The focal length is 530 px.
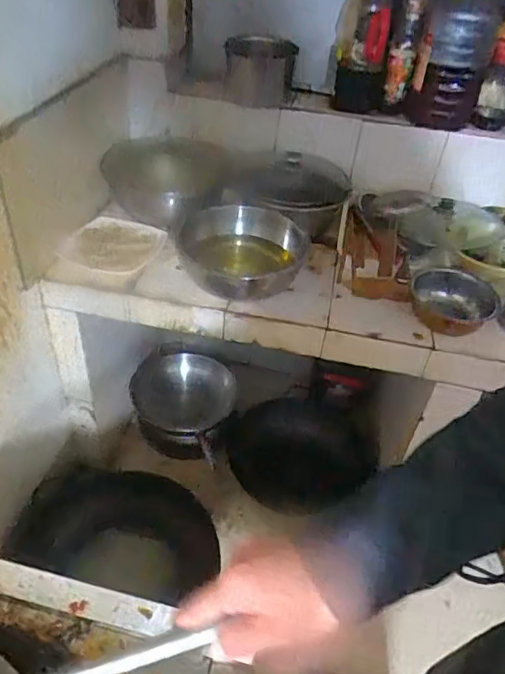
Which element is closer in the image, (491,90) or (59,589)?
(59,589)

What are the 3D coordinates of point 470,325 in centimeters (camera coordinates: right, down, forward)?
(41.2, -2.3, 101.5)

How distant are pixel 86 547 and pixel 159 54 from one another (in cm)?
116.0

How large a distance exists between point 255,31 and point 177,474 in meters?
1.210

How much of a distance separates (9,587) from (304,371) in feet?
3.782

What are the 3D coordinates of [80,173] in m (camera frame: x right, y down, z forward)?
(-0.406, -0.386, 1.231)

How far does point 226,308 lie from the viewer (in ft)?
3.390

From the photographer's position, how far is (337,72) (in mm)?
1193

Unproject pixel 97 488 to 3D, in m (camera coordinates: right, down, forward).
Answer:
(-0.382, 0.371, 1.313)

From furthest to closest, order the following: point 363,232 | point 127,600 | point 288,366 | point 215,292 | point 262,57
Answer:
point 288,366, point 262,57, point 363,232, point 215,292, point 127,600

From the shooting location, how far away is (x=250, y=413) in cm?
162.3

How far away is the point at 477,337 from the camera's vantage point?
1.027m

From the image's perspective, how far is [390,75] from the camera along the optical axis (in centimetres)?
119.6

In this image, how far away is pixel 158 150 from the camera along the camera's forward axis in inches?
49.19

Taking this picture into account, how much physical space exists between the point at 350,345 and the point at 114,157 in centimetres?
70.8

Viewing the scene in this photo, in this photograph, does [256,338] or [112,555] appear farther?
[112,555]

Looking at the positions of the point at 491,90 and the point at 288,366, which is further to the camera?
the point at 288,366

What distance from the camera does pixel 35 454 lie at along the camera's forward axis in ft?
4.110

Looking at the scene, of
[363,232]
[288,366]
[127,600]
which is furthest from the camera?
[288,366]

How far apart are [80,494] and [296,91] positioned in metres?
1.139

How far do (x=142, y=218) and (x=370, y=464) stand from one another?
38.37 inches

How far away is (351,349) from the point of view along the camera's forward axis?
1054 millimetres

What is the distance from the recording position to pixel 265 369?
1.715m
